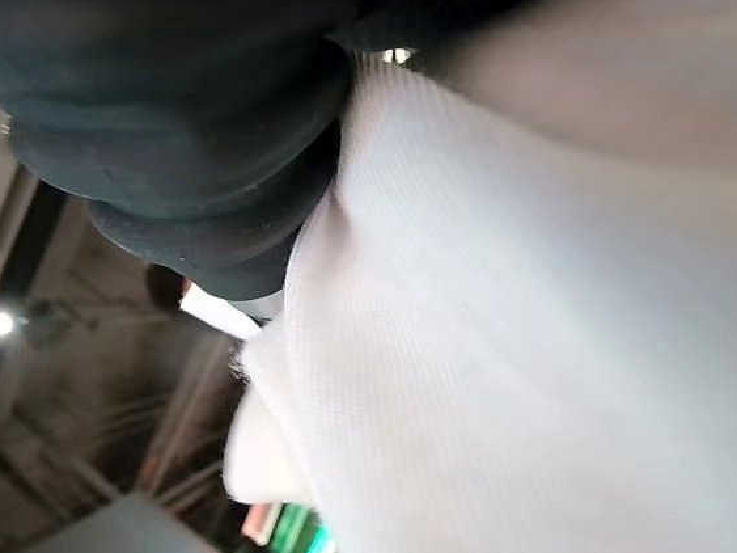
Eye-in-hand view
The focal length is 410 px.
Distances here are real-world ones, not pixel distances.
how far away is point x=238, y=218 from point x=490, y=46
No need to be exact. Say it as you would aloud.
five centimetres
distance from camera to point x=457, y=168? No need to be exact. Say it as you would aloud.
seven centimetres
What's the distance to point x=602, y=364 from the camera position? No need to be exact. Say it as you would aloud.
six centimetres
Tell me the distance from the viewpoint to point x=490, y=46. No need to be exact. Say it as you would aloud.
seven centimetres
What is the true 3D distance from point x=602, y=364 to point x=331, y=210? No need to be exact. Say it as you would aloud.
five centimetres
